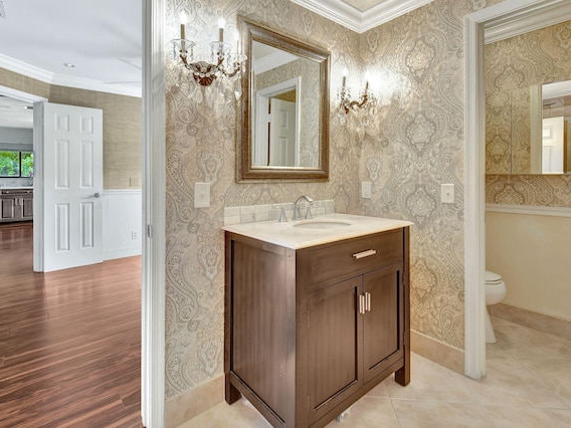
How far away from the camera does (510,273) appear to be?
9.26 ft

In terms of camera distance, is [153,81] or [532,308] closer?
[153,81]

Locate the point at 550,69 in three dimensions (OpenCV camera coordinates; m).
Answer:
(1.97, -1.07, 2.51)

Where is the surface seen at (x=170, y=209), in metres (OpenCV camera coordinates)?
(-0.55, -0.02, 1.62)

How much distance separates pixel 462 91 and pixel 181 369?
219 centimetres

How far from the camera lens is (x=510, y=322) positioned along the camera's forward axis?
2.80 metres

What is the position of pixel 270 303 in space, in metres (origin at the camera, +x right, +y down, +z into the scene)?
(-0.06, 0.40, 1.51)

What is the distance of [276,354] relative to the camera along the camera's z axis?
1.49m

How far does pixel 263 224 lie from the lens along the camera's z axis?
6.10 feet

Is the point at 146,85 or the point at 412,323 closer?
the point at 146,85

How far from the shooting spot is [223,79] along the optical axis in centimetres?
179

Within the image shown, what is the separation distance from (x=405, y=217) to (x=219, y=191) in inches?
51.6

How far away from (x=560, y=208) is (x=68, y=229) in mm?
5225

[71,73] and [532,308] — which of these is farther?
[71,73]

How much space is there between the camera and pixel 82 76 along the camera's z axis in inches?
175

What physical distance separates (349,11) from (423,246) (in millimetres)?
1702

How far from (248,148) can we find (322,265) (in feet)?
2.67

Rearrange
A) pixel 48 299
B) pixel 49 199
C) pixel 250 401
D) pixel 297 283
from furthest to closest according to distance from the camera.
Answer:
pixel 49 199, pixel 48 299, pixel 250 401, pixel 297 283

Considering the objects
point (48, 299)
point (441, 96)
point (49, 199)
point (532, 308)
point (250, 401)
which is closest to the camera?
point (250, 401)

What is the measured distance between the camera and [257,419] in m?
1.69

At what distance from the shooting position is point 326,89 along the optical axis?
7.52 feet

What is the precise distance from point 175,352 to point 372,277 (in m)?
1.05

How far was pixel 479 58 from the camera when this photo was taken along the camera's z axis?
196cm
